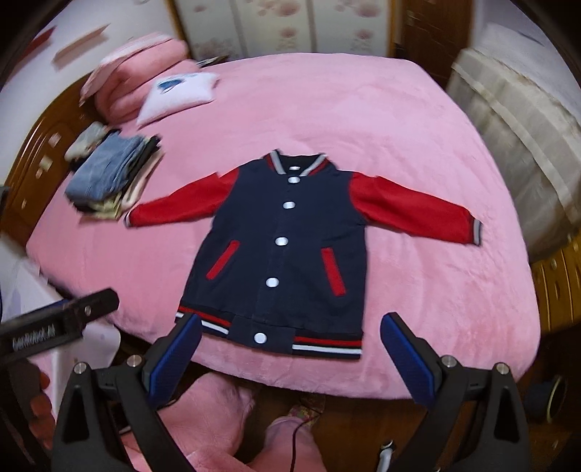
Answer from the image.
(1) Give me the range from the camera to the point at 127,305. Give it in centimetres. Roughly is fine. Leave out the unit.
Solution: 37
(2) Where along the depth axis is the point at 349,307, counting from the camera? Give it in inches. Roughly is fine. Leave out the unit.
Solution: 13
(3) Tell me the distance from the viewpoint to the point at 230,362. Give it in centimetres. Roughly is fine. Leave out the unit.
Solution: 33
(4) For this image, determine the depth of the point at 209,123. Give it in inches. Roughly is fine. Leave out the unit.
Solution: 26
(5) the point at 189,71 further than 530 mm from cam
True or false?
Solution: True.
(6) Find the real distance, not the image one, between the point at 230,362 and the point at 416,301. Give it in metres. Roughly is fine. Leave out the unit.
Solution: 0.33
